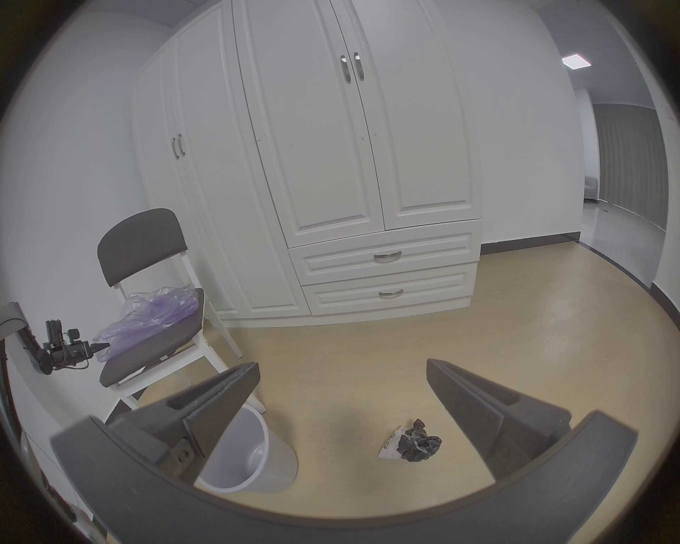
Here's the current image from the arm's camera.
[request] From the camera's point of view, is point [299, 373] or point [336, 132] farther away?
A. point [336, 132]
B. point [299, 373]
[reply] B
[request] Let me check the distance from point [299, 373] to point [291, 306].
A. 567 mm
B. 334 mm
[reply] B
[request] Need the closer of point [392, 238] and point [291, 306] to the camera.
A. point [392, 238]
B. point [291, 306]
[reply] A
[request] Say how far point [392, 238] is from point [179, 317].
A. 736 mm
B. 1480 mm
C. 2974 mm
[reply] A
[request] Depth estimate for point [430, 237], please.
A. 659 mm
B. 1390 mm
C. 453 mm
D. 957 mm
[reply] A
[request] What depth would a depth sensor at the camera report for point [330, 240]?
A. 151 mm
B. 710 mm
C. 423 mm
D. 253 mm
[reply] B
